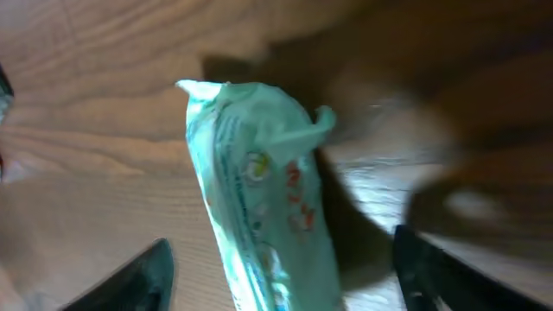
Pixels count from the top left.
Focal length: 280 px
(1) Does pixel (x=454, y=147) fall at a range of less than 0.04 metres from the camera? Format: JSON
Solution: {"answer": false}
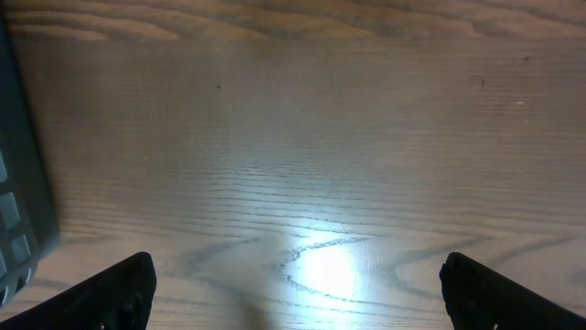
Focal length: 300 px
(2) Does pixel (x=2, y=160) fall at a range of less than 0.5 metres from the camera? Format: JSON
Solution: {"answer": true}
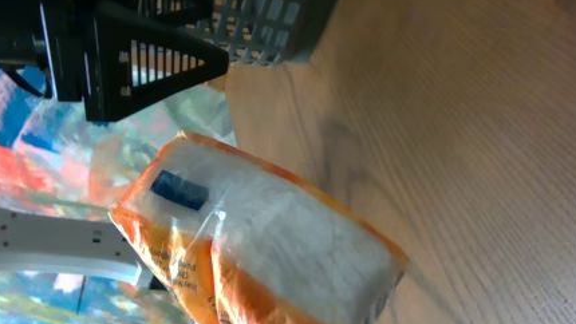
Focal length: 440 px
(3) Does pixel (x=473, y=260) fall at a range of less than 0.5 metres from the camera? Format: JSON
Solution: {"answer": true}
